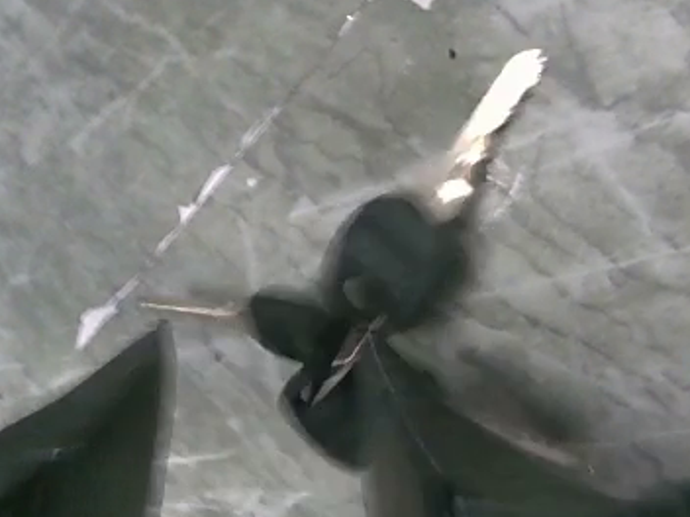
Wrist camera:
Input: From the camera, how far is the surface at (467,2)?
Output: It's 6.1 in away.
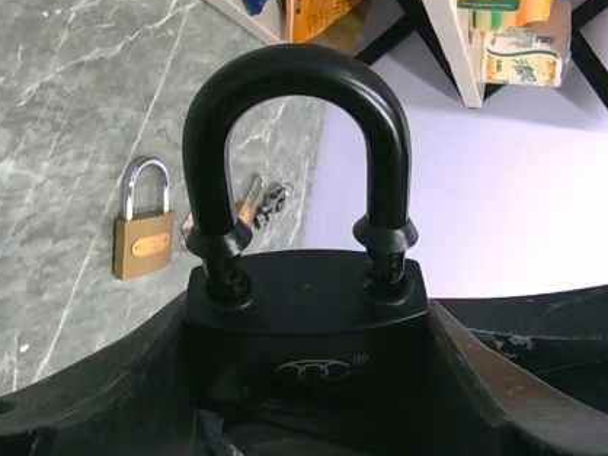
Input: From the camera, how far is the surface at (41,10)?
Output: It's 14.6 in away.
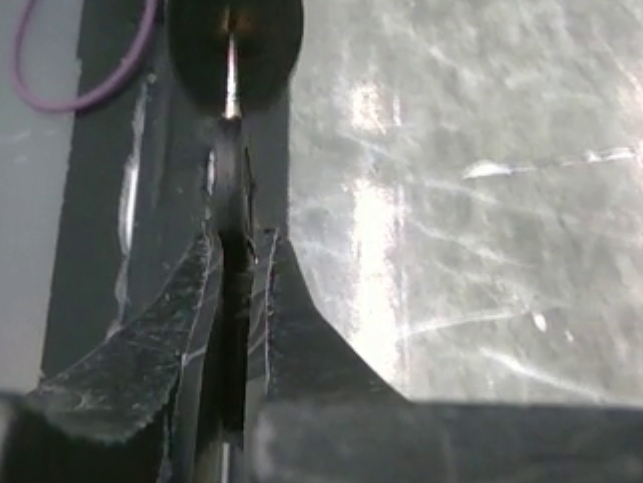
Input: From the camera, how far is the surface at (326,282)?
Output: It's 17.3 in away.
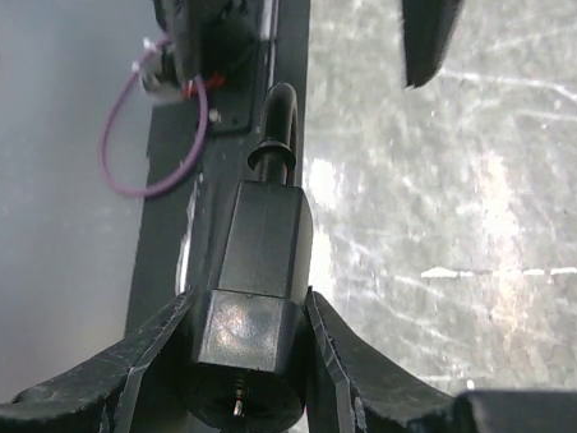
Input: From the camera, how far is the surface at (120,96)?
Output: It's 22.0 in away.
